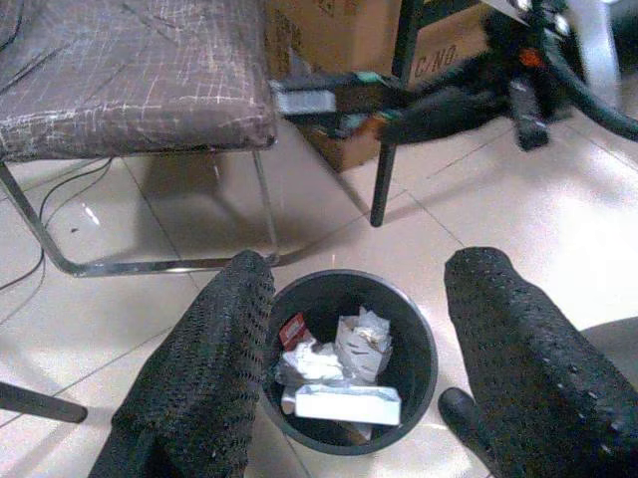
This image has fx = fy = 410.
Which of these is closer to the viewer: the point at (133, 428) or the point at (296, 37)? The point at (133, 428)
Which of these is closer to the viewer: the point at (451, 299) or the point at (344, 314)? The point at (451, 299)
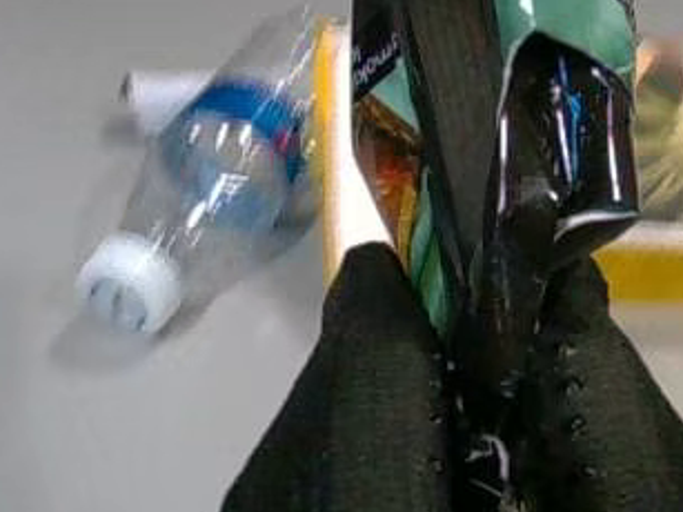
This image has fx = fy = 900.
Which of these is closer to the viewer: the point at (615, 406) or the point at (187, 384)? The point at (615, 406)
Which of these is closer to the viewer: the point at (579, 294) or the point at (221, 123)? The point at (579, 294)
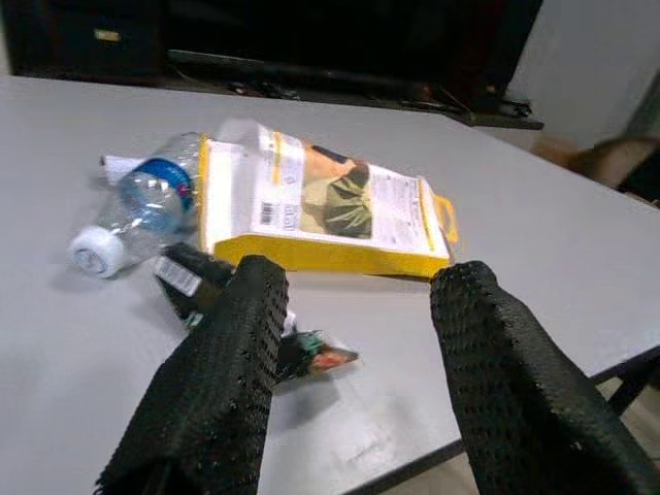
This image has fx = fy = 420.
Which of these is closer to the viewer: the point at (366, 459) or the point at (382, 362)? The point at (366, 459)
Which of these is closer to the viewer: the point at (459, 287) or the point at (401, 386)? The point at (459, 287)
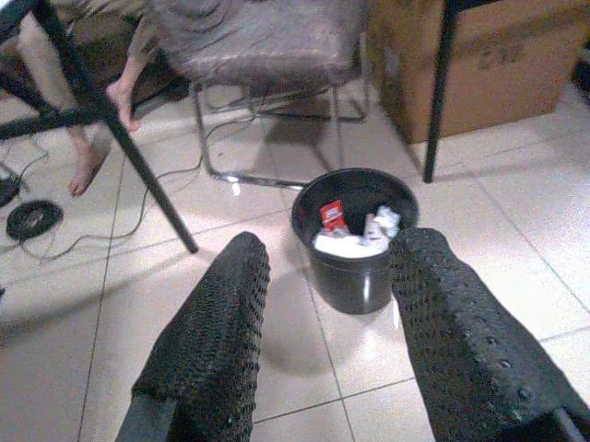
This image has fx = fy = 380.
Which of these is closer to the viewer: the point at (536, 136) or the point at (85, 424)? The point at (85, 424)
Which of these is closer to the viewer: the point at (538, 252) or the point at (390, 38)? The point at (538, 252)
